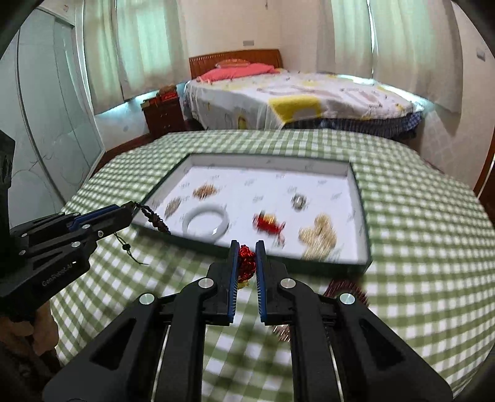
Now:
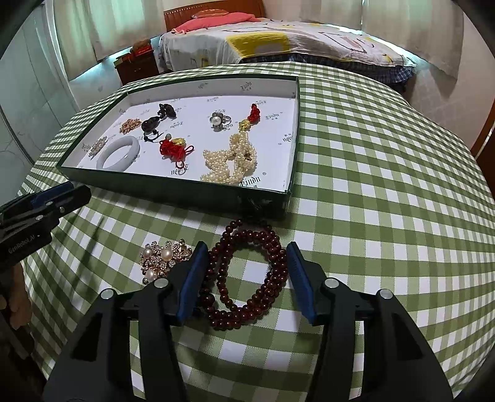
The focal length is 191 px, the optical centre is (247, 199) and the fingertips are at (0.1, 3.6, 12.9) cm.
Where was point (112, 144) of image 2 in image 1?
[195, 209]
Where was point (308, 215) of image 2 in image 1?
[372, 273]
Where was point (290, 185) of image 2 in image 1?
[368, 258]
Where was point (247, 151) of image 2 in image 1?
[330, 231]
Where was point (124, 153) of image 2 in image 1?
[217, 223]
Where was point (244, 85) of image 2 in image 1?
[307, 166]
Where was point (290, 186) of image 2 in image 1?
[370, 258]
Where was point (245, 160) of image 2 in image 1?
[330, 237]
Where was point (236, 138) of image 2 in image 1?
[321, 219]
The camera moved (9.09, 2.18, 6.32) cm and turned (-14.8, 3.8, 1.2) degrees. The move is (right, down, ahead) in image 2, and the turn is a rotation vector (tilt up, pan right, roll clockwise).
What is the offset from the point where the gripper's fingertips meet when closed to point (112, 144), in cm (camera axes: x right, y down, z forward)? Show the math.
Same point in image 1: (195, 209)
Lens distortion: too large to triangulate
Estimated depth ≈ 21.3 cm
Right of the camera ≈ -19.1 cm
Down from the camera ≈ -7.8 cm
Offset = (right, down, depth) − fingertips = (-19.1, -7.8, 21.3) − (0.1, 3.6, 12.9) = (-19.2, -11.4, 8.4) cm
Between the fingers? no
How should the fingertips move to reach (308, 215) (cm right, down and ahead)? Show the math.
Same point in image 1: (372, 273)
Lens distortion: too large to triangulate
Estimated depth ≈ 14.3 cm
Right of the camera = (x − centre x) × depth / focal length = (308 − 247) × 14.3 / 191 = 4.6 cm
Down from the camera = (y − centre y) × depth / focal length = (215 − 199) × 14.3 / 191 = 1.2 cm
Offset = (right, down, depth) − fingertips = (4.6, 1.2, 14.3) − (0.1, 3.6, 12.9) = (4.5, -2.4, 1.4) cm
Between the fingers? no
